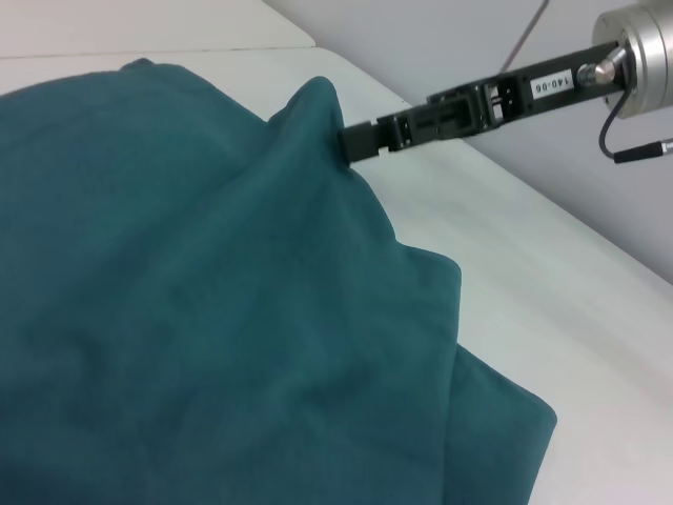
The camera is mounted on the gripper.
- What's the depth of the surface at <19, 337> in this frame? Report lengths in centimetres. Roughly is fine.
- 22 centimetres
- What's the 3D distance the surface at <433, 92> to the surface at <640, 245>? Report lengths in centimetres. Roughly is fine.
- 27 centimetres
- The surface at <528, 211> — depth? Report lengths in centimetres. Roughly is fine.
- 61 centimetres
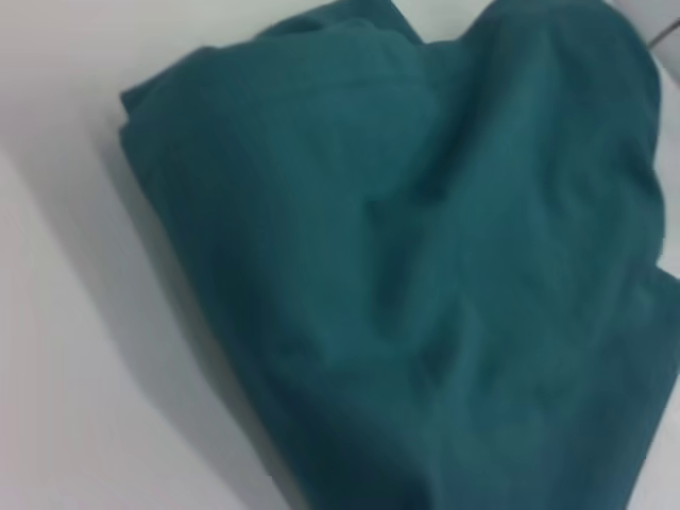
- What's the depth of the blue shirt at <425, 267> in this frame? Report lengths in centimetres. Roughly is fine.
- 24 centimetres
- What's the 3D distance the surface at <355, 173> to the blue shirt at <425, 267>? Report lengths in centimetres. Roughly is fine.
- 4 centimetres
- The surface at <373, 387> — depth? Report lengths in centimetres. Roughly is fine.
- 21 centimetres
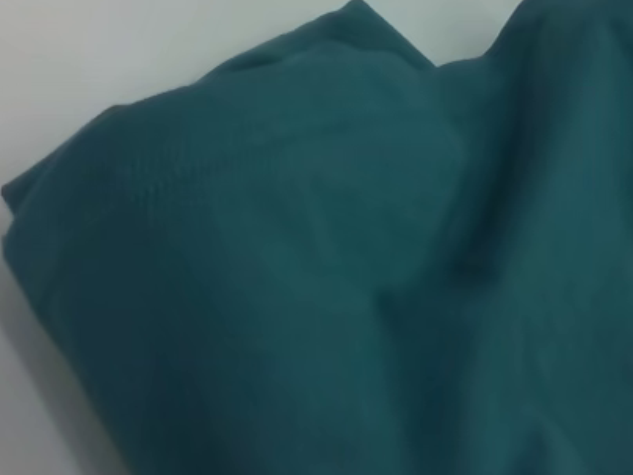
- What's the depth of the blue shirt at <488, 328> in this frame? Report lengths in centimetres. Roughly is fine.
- 24 centimetres
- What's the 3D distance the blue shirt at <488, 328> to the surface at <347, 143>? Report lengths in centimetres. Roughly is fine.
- 6 centimetres
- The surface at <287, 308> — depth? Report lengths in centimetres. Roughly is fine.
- 21 centimetres
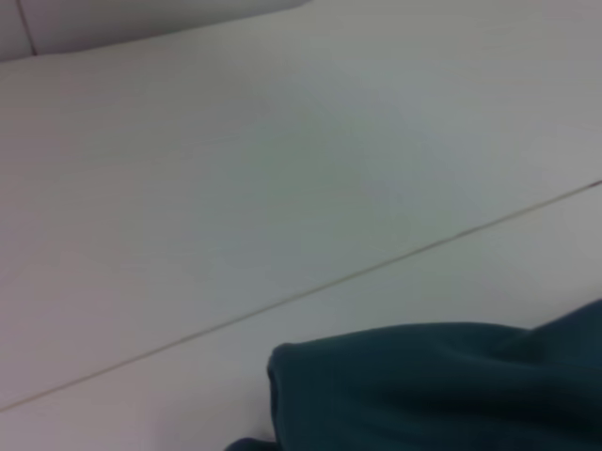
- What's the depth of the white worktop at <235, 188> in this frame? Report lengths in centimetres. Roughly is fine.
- 42 centimetres
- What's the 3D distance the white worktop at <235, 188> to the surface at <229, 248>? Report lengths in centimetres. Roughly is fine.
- 8 centimetres
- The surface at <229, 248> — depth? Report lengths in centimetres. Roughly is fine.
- 36 centimetres
